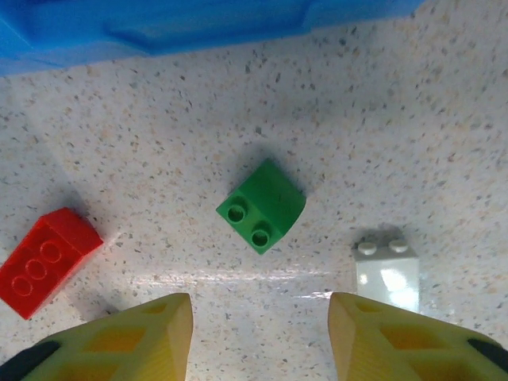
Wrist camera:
If a divider is placed between the small green brick near (263,208) and the red lego near (57,244), on which side of it in the image does the red lego near (57,244) end up, left or right?

left

To crop away whatever lies beyond the white lego near (386,270), on the side opposite the small green brick near (263,208), which edge of the image would you trim, left or right?

right

Which arrow key, right or left, moves a cursor on this image from the white lego near (386,270) toward the red lego near (57,244)?

left

In OpenGL-style texture coordinates with v = 0 at the bottom of the image, which has the smaller v, the small green brick near (263,208) or the white lego near (386,270)?

the white lego

